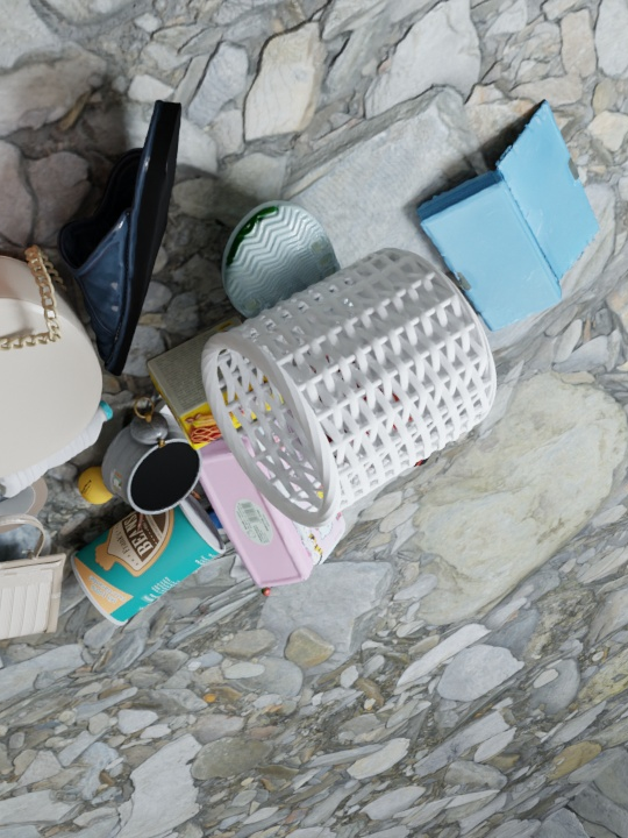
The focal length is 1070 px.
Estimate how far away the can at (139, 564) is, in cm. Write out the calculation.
Edge pixels: (87, 597), (208, 509)
Real size ≈ 16.9 cm
Size in the image = √((208 - 87)² + (597 - 509)²) = 150 px
Distance from the camera = focal length · real size / size in the image = 1070 · 16.9 / 150 = 120.6 cm
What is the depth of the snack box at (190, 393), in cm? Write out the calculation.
Edge pixels: (147, 368), (239, 321)
Real size ≈ 10.4 cm
Size in the image = √((239 - 147)² + (368 - 321)²) = 103 px
Distance from the camera = focal length · real size / size in the image = 1070 · 10.4 / 103 = 108.0 cm
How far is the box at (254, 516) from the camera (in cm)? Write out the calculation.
Edge pixels: (199, 452), (340, 540)
Real size ≈ 18.7 cm
Size in the image = √((340 - 199)² + (540 - 452)²) = 166 px
Distance from the camera = focal length · real size / size in the image = 1070 · 18.7 / 166 = 120.5 cm
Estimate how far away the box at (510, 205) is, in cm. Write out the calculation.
Edge pixels: (469, 179), (552, 307)
Real size ≈ 16.0 cm
Size in the image = √((552 - 469)² + (307 - 179)²) = 153 px
Distance from the camera = focal length · real size / size in the image = 1070 · 16.0 / 153 = 111.9 cm
